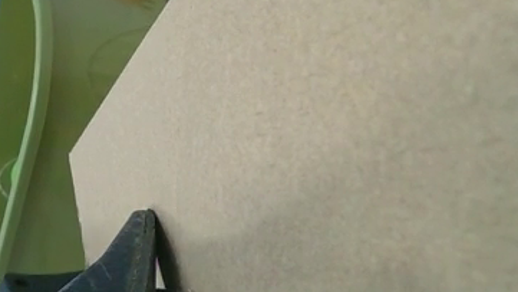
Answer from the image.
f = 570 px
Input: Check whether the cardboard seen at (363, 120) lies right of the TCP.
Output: Yep
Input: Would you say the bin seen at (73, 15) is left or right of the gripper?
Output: left
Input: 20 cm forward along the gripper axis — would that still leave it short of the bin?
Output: Yep
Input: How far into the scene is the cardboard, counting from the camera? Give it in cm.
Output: 7.9
